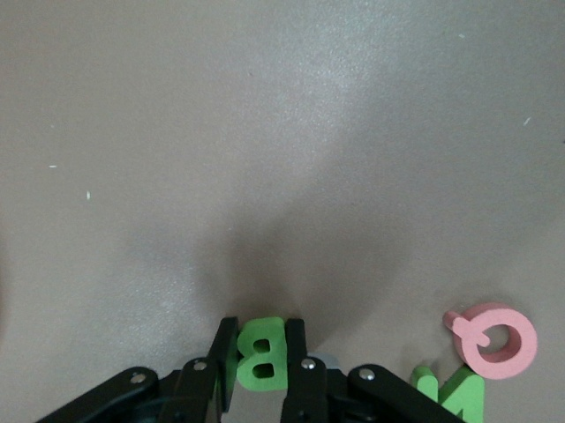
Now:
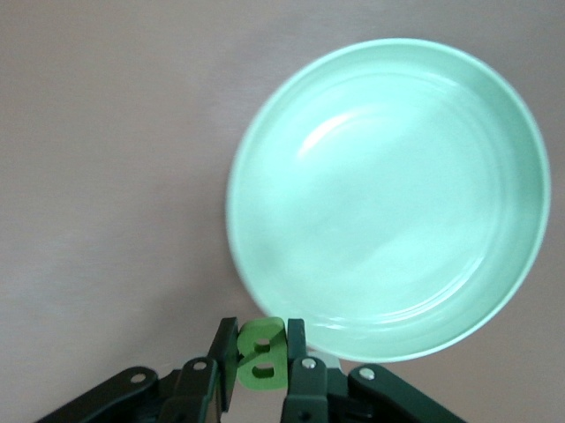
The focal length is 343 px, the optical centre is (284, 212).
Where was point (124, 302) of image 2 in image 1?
[438, 29]
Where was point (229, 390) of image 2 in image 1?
on the gripper
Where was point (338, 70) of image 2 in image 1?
out of view
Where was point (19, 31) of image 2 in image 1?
out of view
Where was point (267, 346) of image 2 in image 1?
moved
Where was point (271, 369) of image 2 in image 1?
moved
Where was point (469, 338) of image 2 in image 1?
out of view
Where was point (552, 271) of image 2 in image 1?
out of view
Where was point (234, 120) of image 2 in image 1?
out of view
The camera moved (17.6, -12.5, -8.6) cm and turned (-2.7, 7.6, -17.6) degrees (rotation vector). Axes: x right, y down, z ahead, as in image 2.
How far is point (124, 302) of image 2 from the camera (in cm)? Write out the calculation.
In image 1: (438, 29)
Lens distortion: small
Corrected for the turn = (438, 29) rotated by (2.7, -7.6, 17.6) degrees = (437, 66)
Shift in x = 437 - 124 = 313 px
Pixels from centre = 437 - 284 = 153 px
Depth = (focal length * move right - pixels from centre * move ahead) / shift = (343 * 17.6 - 153 * (-8.6)) / 313 = (6036.8 - (-1315.8)) / 313 = 7352.6 / 313 = 23.5 cm
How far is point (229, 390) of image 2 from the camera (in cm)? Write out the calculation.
In image 1: it moves with the camera, so can't triangulate
Depth by eye ~ 13.2 cm
